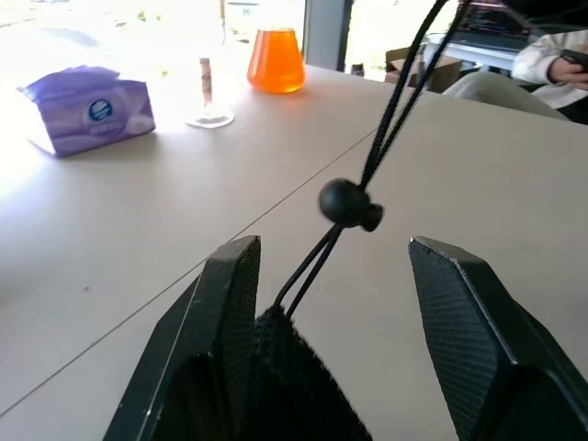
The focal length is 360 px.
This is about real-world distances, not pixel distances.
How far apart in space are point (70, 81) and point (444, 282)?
39.8 centimetres

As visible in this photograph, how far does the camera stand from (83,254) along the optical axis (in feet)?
0.835

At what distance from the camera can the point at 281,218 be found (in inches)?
11.99

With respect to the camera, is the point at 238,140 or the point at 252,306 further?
the point at 238,140

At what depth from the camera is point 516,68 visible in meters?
1.100

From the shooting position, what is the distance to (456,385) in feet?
0.238

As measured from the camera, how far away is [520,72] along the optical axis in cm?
109.0

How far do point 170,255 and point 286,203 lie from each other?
110 mm

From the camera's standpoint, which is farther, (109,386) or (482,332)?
(109,386)

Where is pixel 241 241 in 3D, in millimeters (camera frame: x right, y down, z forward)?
(-14, 5, 96)

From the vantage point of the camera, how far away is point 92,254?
0.255 m

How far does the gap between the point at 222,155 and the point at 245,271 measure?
0.332 m

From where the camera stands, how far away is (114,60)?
0.398 m

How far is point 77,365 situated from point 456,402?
19.0 cm

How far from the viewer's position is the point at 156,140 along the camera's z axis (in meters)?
0.420

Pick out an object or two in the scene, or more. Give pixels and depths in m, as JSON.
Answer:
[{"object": "purple tissue pack", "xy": [87, 114], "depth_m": 0.365}]

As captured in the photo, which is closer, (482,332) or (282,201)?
(482,332)

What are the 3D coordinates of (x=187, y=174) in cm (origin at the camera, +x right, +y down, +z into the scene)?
(-10.6, -4.7, 35.9)
